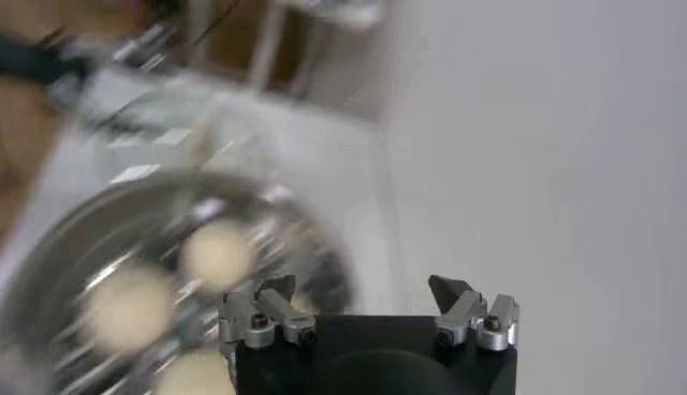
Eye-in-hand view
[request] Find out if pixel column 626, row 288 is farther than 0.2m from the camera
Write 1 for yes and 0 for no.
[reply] 1
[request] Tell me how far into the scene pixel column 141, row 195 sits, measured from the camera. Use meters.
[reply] 0.366m.
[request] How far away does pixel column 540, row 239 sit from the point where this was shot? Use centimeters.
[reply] 41.0cm.
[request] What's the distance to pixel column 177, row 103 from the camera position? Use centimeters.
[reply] 67.4cm.
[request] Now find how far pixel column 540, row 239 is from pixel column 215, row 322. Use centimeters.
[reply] 37.8cm.
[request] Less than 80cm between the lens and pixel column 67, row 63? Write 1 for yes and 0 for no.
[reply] 1
